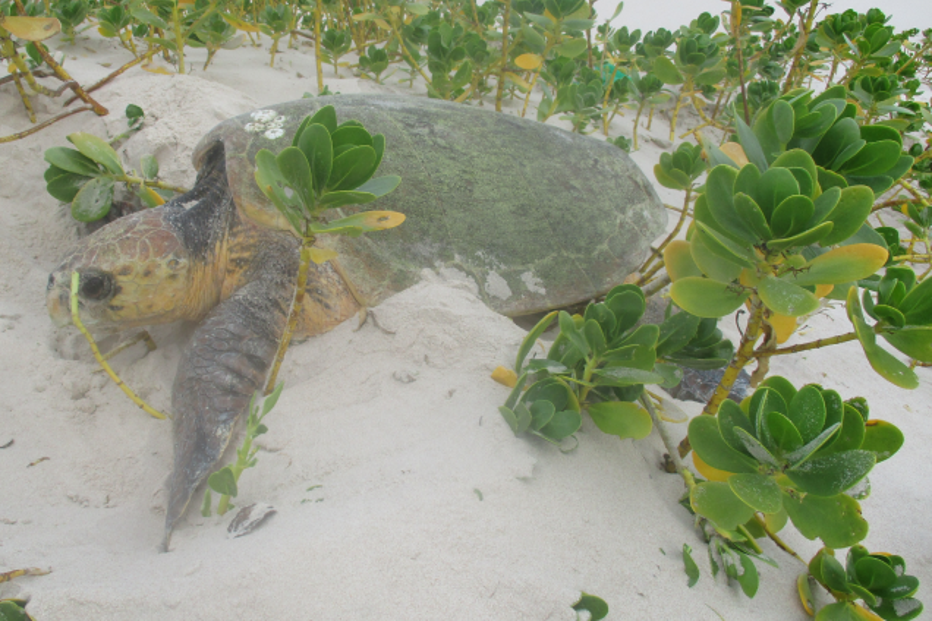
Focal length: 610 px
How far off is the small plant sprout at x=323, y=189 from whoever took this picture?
82.9 cm.

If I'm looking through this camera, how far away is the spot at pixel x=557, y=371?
83.4 cm.

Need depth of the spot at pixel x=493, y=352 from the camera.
106.0 cm.

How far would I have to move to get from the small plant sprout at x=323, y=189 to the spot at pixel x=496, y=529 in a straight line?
48.8 cm.

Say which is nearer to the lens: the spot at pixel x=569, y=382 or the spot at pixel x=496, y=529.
The spot at pixel x=496, y=529.

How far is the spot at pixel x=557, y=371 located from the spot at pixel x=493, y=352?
23.3 cm.

